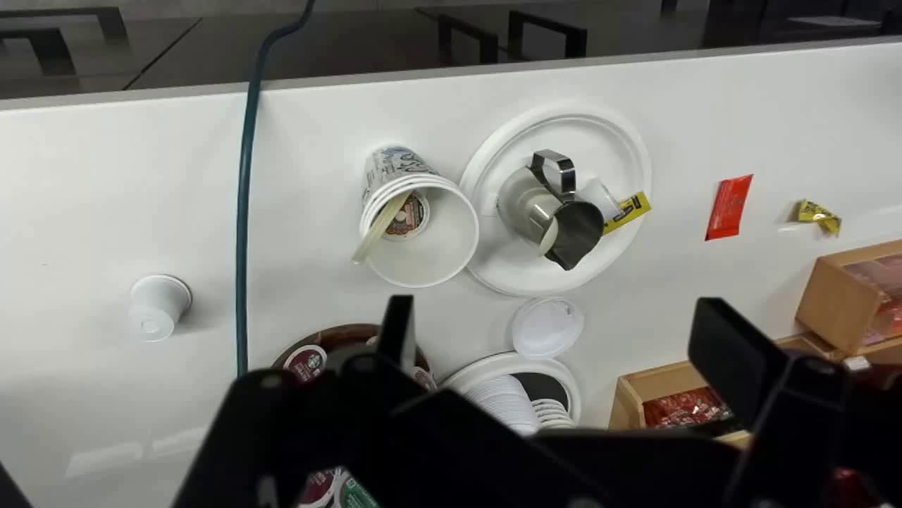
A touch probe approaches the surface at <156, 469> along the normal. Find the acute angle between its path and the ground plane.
around 90 degrees
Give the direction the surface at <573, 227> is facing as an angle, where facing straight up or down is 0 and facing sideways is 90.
around 3 degrees
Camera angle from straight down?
around 34 degrees
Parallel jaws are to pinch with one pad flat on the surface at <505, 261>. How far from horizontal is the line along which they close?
around 77 degrees
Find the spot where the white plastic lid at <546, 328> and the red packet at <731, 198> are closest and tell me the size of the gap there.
around 18 cm
